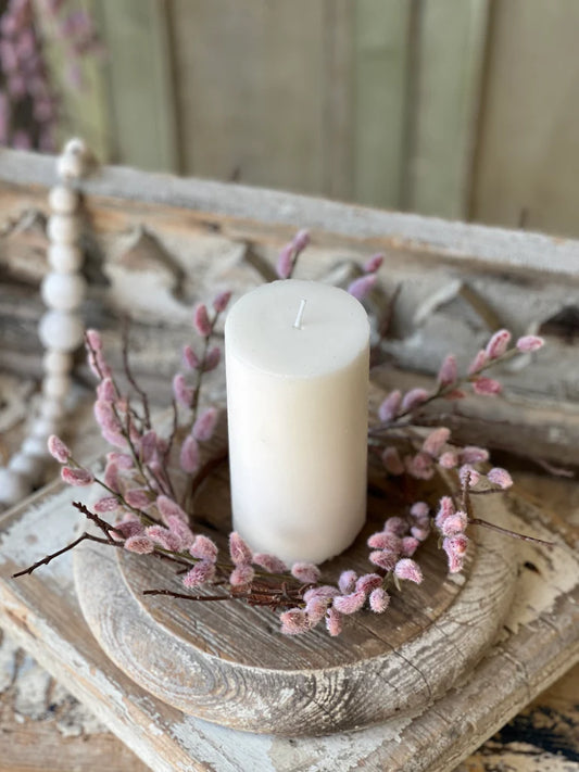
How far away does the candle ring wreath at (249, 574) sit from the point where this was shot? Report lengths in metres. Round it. around 0.73 metres
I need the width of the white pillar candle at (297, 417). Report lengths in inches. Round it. around 3 inches
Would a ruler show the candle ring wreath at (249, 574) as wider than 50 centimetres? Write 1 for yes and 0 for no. 0
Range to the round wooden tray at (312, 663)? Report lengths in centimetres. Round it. around 72 centimetres
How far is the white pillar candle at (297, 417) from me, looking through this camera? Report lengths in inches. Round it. around 28 inches
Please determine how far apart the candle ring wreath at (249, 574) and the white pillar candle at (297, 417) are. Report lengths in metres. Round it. around 0.09 metres
